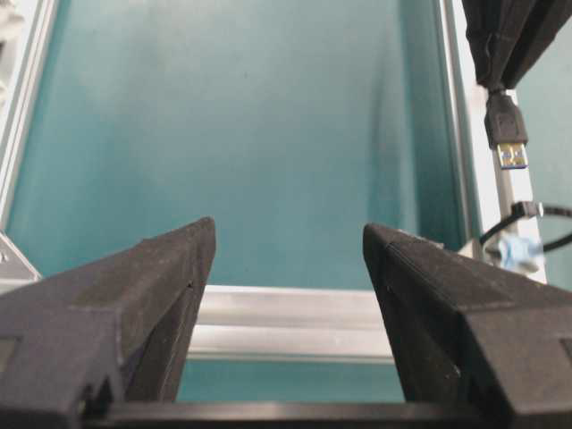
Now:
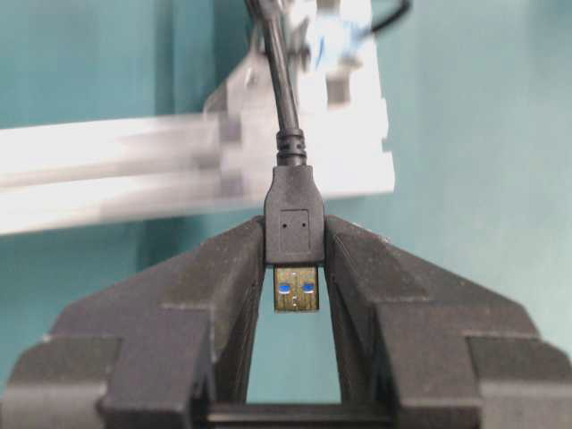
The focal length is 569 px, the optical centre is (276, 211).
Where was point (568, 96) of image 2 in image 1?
out of view
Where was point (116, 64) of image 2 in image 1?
[353, 254]
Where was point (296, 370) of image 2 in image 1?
out of view
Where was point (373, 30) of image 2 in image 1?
[543, 247]
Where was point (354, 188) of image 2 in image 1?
hidden
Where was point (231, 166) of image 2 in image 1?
hidden
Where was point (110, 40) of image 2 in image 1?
[350, 238]
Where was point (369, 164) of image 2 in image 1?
hidden
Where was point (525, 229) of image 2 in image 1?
out of view
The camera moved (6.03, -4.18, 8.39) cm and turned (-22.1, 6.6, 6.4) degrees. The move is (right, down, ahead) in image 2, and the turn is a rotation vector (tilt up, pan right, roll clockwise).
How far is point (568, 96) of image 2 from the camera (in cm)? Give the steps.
Match in image 1: out of view, so can't triangulate
Estimated depth ≈ 23.4 cm
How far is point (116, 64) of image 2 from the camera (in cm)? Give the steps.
Match in image 1: (353, 254)
Lens distortion: small
With the camera's turn undone = (353, 254) rotated by (22.1, -6.6, -6.4) degrees = (280, 24)
Shift in x = 280 − 116 = 164 px
Pixels from centre = 280 − 276 = 4 px
Depth = (focal length × move right − pixels from centre × move ahead) ÷ shift = (569 × 6.03 − 4 × 8.39) ÷ 164 = (3431.07 − 33.56) ÷ 164 = 3397.51 ÷ 164 = 20.7 cm
